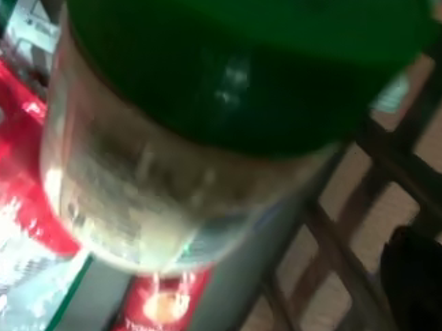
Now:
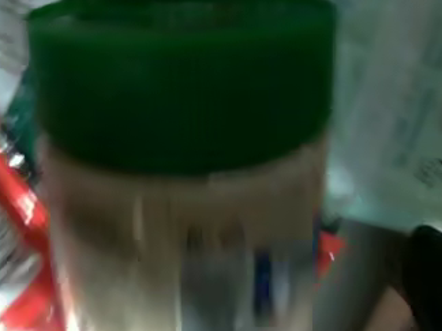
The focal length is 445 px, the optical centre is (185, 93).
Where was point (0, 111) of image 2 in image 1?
out of view
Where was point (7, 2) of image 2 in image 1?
out of view
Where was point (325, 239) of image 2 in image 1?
hidden
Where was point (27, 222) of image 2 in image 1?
out of view
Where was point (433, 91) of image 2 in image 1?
out of view
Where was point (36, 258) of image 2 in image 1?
out of view
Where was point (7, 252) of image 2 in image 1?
out of view
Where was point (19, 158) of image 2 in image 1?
out of view
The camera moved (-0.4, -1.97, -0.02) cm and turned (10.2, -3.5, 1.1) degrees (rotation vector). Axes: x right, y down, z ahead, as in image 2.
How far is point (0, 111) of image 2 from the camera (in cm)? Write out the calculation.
Same point in image 1: out of view, so can't triangulate
Estimated depth ≈ 13.7 cm
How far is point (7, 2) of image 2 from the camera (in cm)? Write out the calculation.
Same point in image 1: out of view, so can't triangulate
Estimated depth ≈ 13.3 cm
